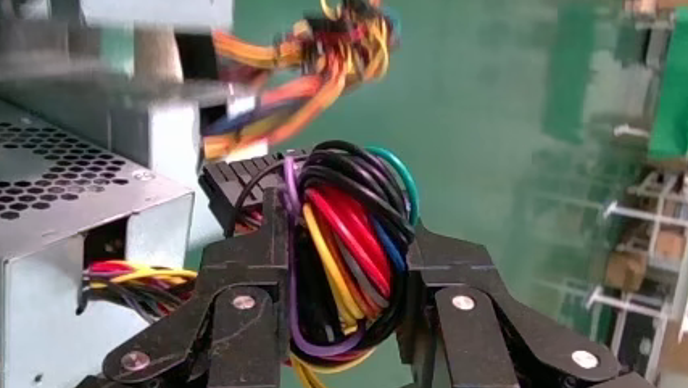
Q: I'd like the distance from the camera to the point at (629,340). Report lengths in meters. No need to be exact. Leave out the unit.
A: 8.5
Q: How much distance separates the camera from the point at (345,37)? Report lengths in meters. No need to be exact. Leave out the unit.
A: 0.4
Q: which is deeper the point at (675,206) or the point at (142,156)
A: point at (675,206)
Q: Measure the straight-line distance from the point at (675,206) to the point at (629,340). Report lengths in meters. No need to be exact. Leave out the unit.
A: 1.6
